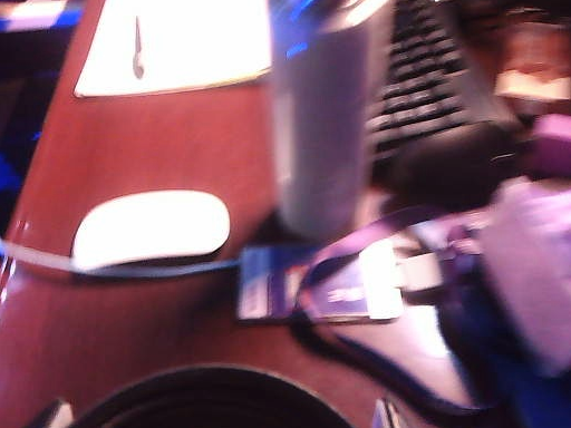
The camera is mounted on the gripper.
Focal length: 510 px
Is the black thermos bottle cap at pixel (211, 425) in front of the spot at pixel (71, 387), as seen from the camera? yes
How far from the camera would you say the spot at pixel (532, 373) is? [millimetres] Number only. 295
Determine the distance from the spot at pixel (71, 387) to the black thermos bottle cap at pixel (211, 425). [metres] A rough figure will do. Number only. 0.26
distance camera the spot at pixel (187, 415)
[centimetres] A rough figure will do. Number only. 8
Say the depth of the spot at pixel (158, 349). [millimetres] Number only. 323
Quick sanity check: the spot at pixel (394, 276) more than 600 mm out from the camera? no
